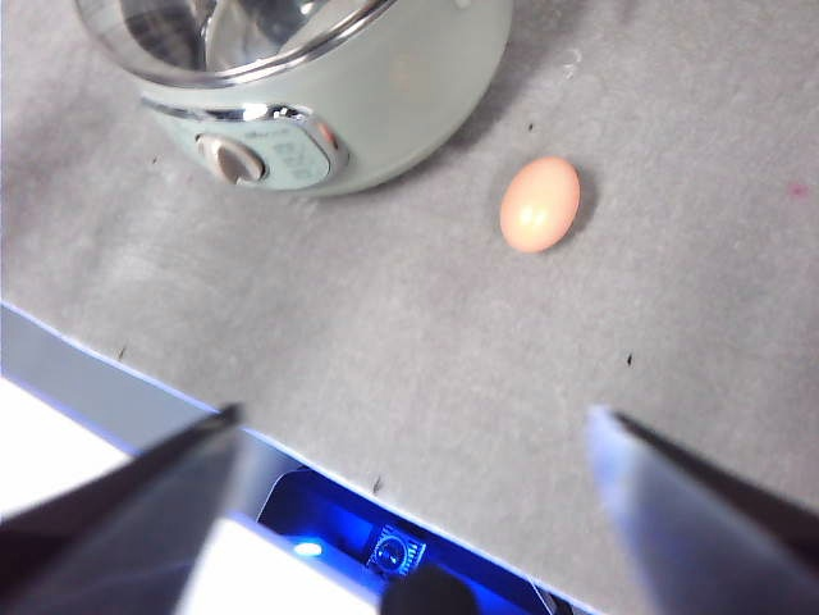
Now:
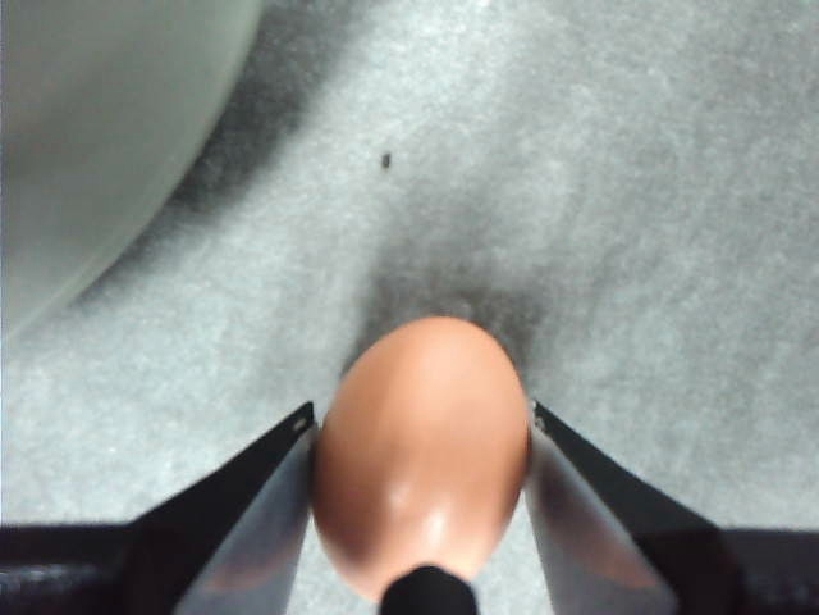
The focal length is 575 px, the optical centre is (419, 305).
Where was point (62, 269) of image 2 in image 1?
[432, 134]
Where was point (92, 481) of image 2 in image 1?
[406, 242]
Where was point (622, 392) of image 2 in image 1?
[618, 202]
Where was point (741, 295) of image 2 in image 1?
[665, 166]
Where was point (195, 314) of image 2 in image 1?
[452, 183]
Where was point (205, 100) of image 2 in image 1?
[476, 94]
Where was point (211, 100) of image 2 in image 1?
[477, 96]
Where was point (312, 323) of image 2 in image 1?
[496, 183]
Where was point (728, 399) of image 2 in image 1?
[661, 203]
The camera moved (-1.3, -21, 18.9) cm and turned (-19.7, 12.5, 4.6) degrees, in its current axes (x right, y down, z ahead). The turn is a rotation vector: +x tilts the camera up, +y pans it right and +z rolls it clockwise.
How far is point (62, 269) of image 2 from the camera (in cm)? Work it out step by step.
Match in image 1: (432, 134)
Lens distortion: small
With the camera's turn undone = (432, 134) rotated by (19.7, -12.5, -4.6) degrees = (268, -120)
Disparity in y = -120 - 269 = -389 px
Pixels from centre = -120 - 305 = -425 px
Depth = (focal length × move down - pixels from centre × move ahead) / disparity = (575 × (-21) - (-425) × 18.9) / (-389) = (-12075 - (-8032.5)) / (-389) = -4042.5 / (-389) = 10.4 cm
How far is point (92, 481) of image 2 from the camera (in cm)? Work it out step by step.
Match in image 1: (406, 242)
Lens distortion: small
With the camera's turn undone = (406, 242) rotated by (19.7, -12.5, -4.6) degrees = (254, 26)
Disparity in y = 26 - 481 = -455 px
Pixels from centre = 26 - 305 = -279 px
Depth = (focal length × move down - pixels from centre × move ahead) / disparity = (575 × (-21) - (-279) × 18.9) / (-455) = (-12075 - (-5273.1)) / (-455) = -6801.9 / (-455) = 14.9 cm
